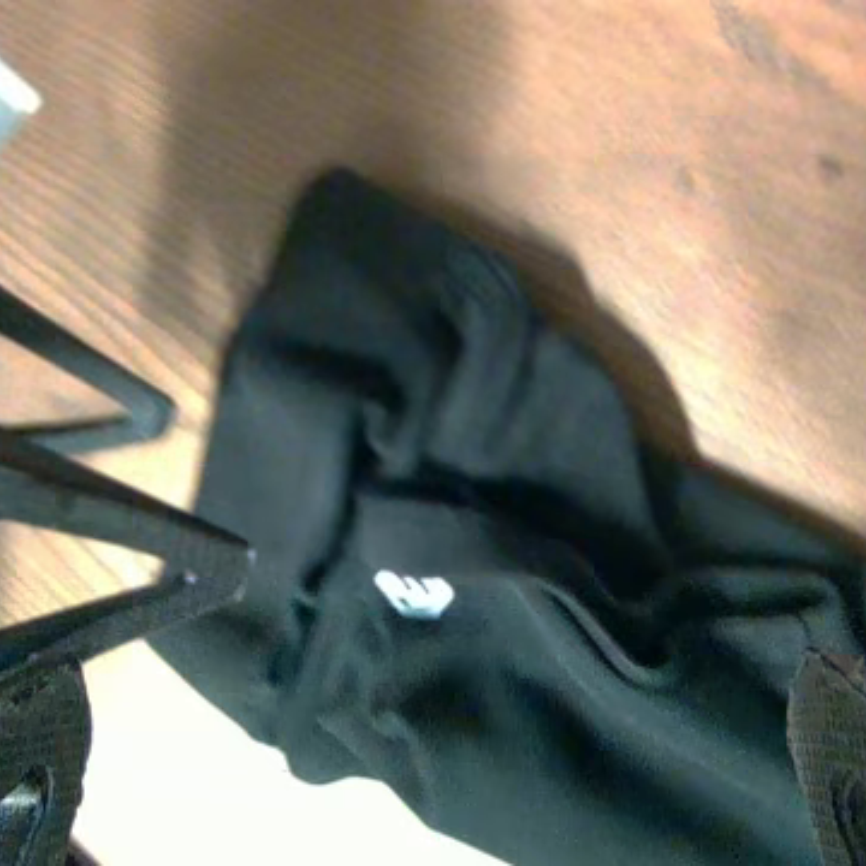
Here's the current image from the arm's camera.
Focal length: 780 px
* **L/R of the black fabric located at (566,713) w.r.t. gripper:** Right.
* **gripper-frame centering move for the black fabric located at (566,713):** 39 millimetres to the right; 100 millimetres down.
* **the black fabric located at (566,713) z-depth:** 229 millimetres.
